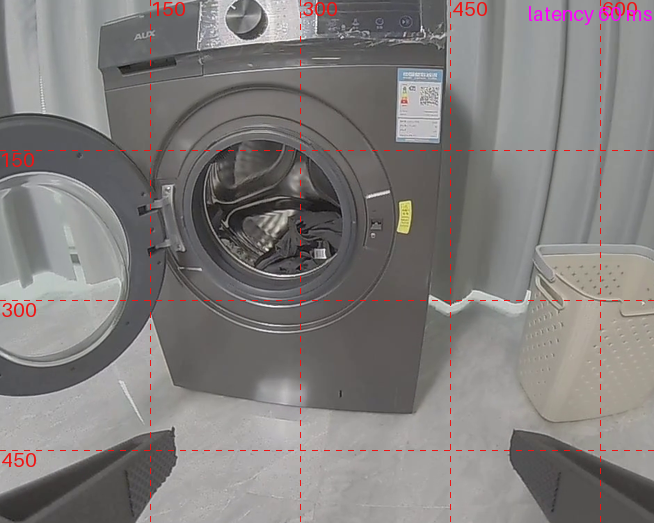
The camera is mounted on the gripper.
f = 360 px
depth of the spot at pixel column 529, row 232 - 107 cm.
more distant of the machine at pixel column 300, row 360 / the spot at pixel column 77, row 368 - The machine at pixel column 300, row 360.
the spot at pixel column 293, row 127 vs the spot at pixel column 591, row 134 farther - The spot at pixel column 591, row 134.
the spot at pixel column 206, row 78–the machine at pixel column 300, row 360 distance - 57 cm.
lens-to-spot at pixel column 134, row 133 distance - 59 cm.
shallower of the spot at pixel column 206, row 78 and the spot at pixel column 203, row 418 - The spot at pixel column 206, row 78.
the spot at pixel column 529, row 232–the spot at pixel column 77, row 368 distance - 124 cm.
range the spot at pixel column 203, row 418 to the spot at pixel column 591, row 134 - 134 cm.
